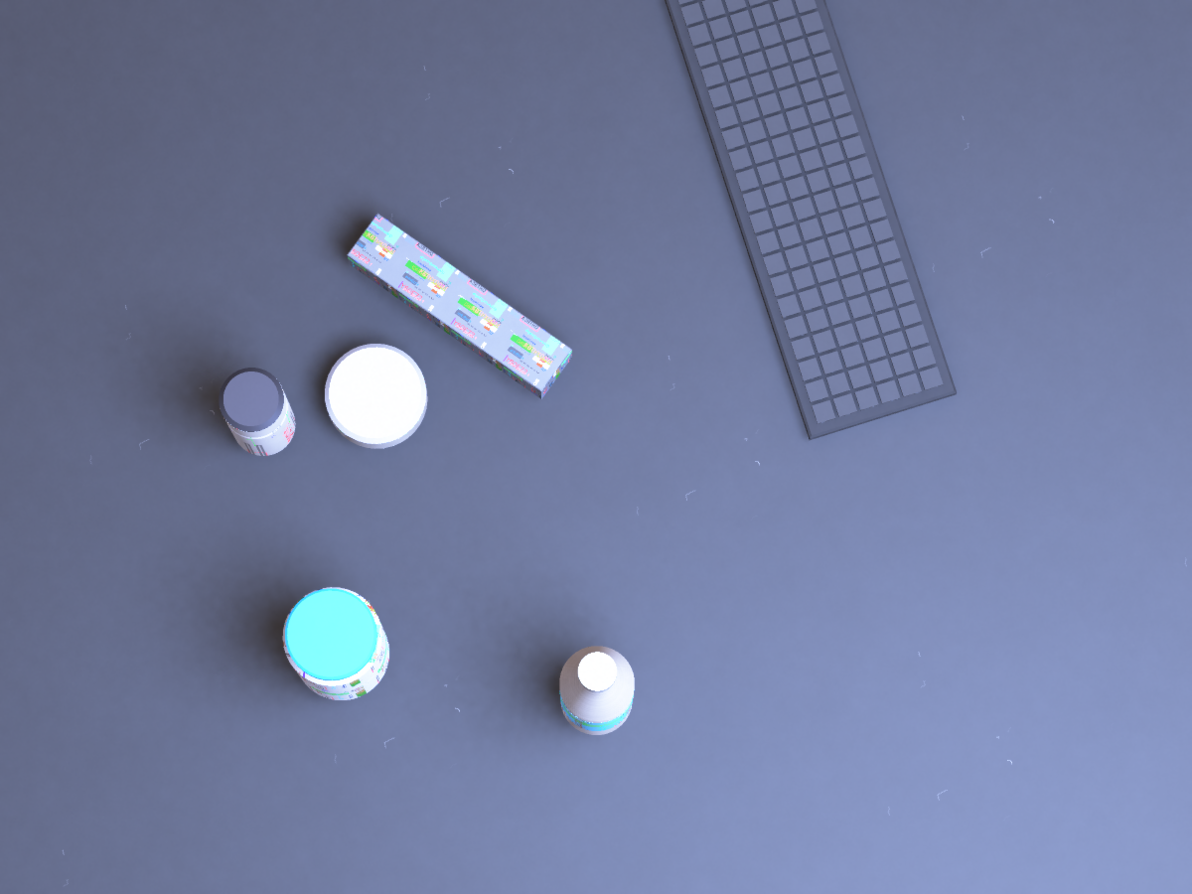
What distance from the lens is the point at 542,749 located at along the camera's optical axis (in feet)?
10.705

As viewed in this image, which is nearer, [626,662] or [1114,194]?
[626,662]

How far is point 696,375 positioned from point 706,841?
0.392 metres

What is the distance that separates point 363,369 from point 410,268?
0.093m

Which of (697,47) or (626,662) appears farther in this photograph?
(697,47)

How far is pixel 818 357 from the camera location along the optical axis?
10.831 feet

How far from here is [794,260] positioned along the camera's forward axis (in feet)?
10.864

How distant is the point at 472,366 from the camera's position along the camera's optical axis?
331.3 centimetres

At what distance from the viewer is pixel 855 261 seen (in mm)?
3314

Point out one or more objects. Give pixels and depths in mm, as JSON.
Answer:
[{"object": "can", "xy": [375, 395], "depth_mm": 3274}, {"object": "jar", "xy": [336, 644], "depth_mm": 3123}]

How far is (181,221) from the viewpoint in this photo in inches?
131.19

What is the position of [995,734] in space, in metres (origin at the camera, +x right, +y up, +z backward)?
(0.333, -0.240, -3.266)

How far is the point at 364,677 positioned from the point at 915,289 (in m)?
0.577

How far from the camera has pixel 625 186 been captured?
333.8 cm

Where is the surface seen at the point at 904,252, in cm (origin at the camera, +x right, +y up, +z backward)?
(26.1, 16.4, -331.6)

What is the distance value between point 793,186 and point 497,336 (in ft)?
0.934

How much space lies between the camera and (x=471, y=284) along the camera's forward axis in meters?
3.281
